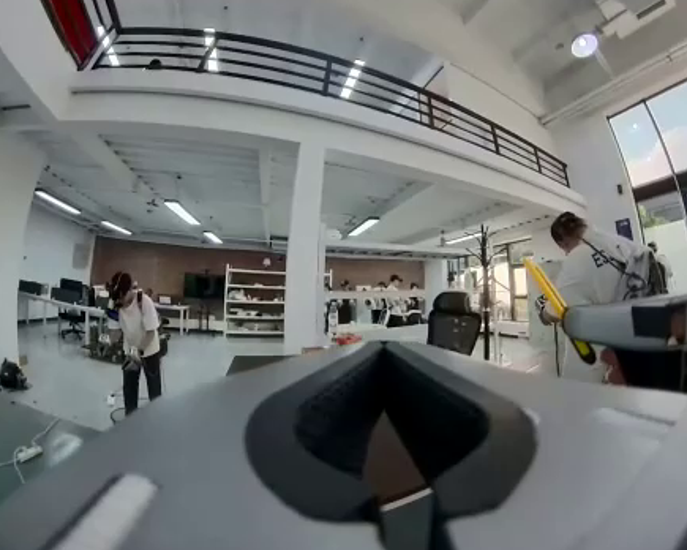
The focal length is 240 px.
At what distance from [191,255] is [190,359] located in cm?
251.6

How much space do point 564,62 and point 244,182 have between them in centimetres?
674.1

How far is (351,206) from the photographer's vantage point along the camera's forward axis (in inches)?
145.22

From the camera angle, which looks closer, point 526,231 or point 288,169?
point 288,169

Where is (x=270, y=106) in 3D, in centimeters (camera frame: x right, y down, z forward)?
(-61.3, -127.4, 155.4)

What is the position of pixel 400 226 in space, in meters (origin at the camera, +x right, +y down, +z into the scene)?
(1.206, -1.019, 4.886)

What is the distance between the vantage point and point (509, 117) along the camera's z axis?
300.4 cm

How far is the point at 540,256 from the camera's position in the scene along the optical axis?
4.145 meters

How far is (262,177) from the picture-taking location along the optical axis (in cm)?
250.6

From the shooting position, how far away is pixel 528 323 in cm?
426.3

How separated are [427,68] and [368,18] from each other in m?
1.558

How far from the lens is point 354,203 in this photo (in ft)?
11.683

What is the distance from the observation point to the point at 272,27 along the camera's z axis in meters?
2.985

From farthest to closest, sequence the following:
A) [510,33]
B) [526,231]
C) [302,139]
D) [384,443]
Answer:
[526,231] → [510,33] → [302,139] → [384,443]

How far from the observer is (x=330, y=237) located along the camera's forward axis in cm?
182.3

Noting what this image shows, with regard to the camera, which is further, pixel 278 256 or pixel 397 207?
pixel 278 256

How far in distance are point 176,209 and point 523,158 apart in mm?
5289

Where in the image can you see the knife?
(555, 301)
